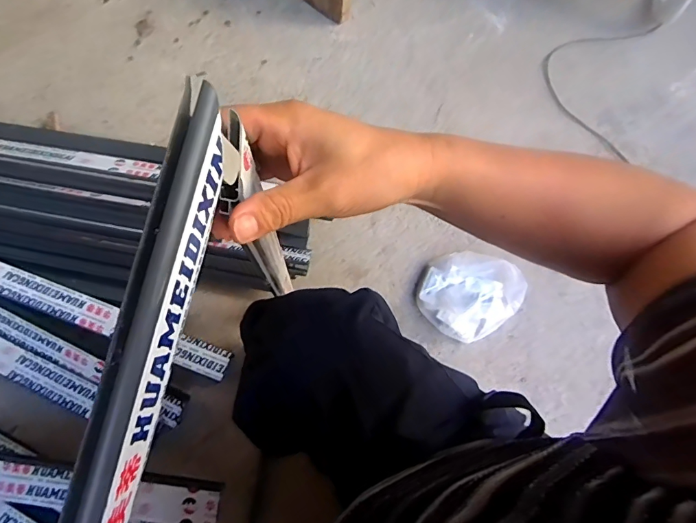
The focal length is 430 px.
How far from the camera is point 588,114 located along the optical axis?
1.12 meters

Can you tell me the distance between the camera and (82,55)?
101.3cm

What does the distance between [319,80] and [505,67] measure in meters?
0.49

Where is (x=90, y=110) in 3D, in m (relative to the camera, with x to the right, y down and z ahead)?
(-0.625, -0.364, 0.966)

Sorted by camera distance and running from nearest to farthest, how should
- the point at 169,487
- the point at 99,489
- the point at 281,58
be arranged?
the point at 99,489 → the point at 169,487 → the point at 281,58

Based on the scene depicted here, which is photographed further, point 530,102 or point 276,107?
point 530,102

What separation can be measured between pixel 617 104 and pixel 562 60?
0.18 metres

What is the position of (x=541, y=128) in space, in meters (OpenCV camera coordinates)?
(0.478, -0.335, 1.093)

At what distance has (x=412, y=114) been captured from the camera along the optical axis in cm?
105.0

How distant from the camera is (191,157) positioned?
0.17m

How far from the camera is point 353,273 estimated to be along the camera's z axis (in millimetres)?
923

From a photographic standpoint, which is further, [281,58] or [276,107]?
[281,58]

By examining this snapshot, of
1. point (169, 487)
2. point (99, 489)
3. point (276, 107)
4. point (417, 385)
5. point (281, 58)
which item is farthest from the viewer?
point (281, 58)

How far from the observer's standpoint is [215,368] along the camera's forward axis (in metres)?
0.80

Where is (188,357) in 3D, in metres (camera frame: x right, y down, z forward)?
(-0.299, 0.175, 0.790)

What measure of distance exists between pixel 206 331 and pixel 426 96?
2.486 feet

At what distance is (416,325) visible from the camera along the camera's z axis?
90.4 centimetres

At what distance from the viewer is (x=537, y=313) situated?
0.95 metres

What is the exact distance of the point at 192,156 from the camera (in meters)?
0.17

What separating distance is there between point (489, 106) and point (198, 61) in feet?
2.44

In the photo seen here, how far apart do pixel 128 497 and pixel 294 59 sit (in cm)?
108.3

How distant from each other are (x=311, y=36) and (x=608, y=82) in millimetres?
779

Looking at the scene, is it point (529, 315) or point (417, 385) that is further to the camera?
point (529, 315)
